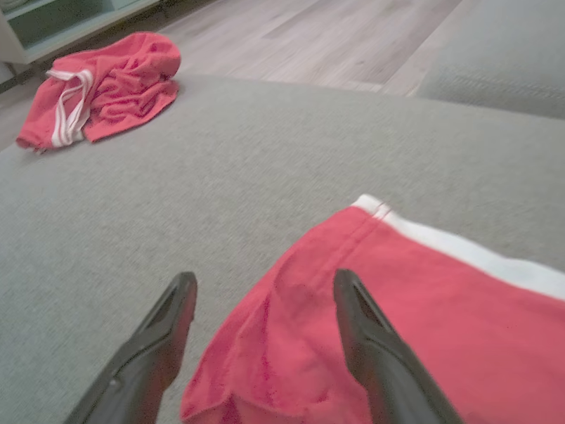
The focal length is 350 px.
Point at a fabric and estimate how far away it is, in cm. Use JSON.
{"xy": [107, 89], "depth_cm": 39.4}
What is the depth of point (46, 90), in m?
0.414
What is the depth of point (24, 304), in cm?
24.2
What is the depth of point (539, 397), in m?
0.106
